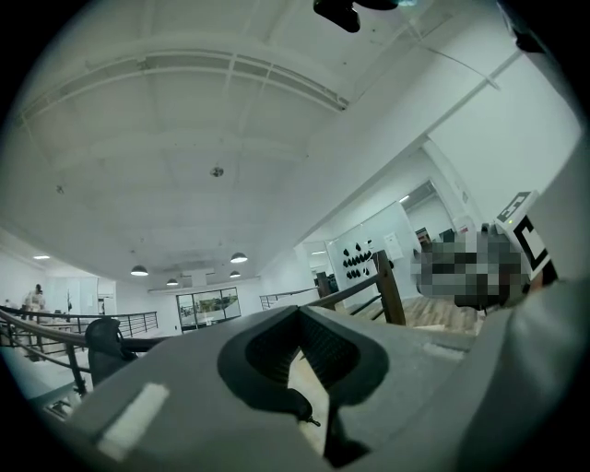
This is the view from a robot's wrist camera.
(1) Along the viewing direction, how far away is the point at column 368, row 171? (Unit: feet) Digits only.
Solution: 5.2
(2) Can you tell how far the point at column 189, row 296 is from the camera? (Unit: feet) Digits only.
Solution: 17.9
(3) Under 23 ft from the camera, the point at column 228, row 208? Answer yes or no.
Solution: Yes.
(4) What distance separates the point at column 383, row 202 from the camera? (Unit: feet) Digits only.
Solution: 10.3
